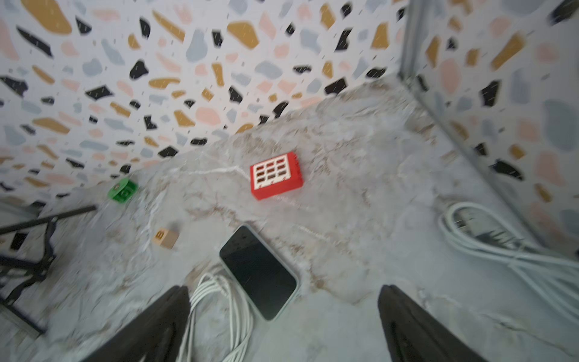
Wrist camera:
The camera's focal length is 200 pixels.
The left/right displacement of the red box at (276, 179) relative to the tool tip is 0.021 m left.
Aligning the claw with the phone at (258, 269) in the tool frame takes 0.047 m left and 0.184 m down.
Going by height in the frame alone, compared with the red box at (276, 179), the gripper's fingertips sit lower.
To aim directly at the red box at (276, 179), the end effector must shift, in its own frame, down.
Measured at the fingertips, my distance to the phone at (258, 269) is 0.257 m.
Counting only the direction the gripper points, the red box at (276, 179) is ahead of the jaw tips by 0.284 m.
